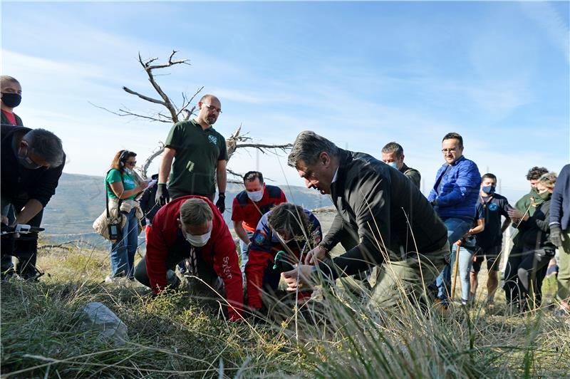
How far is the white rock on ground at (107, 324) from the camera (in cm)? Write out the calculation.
Edges: (83, 307), (127, 338)
True size ≈ 32.0 cm
Size in pixels = √((127 - 83)² + (338 - 307)²) = 54 px
Focal length ≈ 410 px
Depth = focal length · true size / size in pixels = 410 · 32.0 / 54 = 243.0 cm
